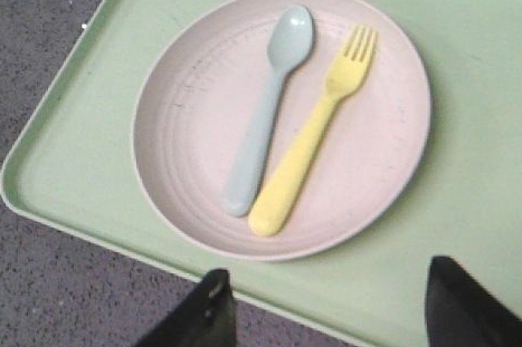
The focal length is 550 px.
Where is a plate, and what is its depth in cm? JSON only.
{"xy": [201, 90], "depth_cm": 41.3}
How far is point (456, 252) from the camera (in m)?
0.33
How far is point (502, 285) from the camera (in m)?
0.32
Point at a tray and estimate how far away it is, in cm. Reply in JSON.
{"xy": [518, 51], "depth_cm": 37.9}
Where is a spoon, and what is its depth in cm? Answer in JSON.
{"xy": [291, 38], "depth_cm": 41.3}
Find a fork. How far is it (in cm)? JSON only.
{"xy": [274, 204], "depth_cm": 35.4}
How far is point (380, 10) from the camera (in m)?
0.42
